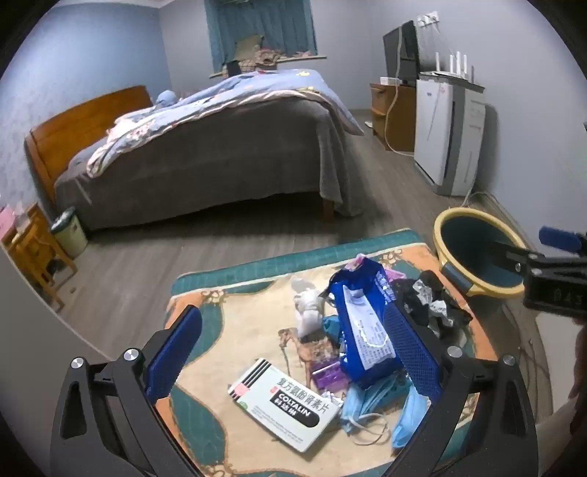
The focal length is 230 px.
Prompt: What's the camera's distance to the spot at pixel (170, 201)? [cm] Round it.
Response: Close to 89 cm.

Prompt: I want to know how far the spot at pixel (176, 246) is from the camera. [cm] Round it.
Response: The spot at pixel (176, 246) sits about 90 cm away.

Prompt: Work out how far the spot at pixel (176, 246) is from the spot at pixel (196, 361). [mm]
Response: Roughly 728 mm in a straight line.

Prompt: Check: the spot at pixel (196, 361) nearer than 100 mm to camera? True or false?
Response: False.

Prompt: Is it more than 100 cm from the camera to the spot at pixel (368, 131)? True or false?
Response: True.

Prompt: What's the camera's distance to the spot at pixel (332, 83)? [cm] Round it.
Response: Somewhere near 248 cm.

